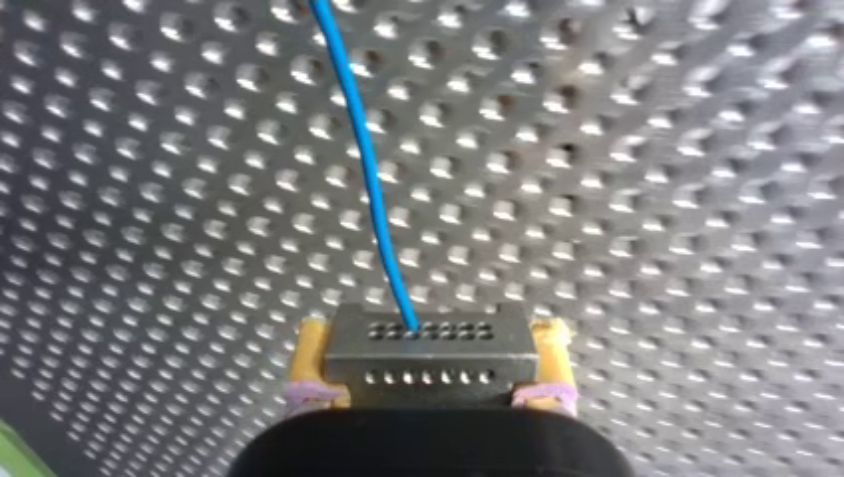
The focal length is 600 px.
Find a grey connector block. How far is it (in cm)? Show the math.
Pixel: (452, 364)
Endpoints: (325, 355), (536, 355)
Apparent span = 536 − 325 = 211 px
Physical span ≈ 3.9 cm
Distance from the camera = focal length × physical span ÷ apparent span = 600 × 3.9 ÷ 211 = 11.1 cm
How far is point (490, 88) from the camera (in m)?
0.19
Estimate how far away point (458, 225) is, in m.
0.22
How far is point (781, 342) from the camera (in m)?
0.23
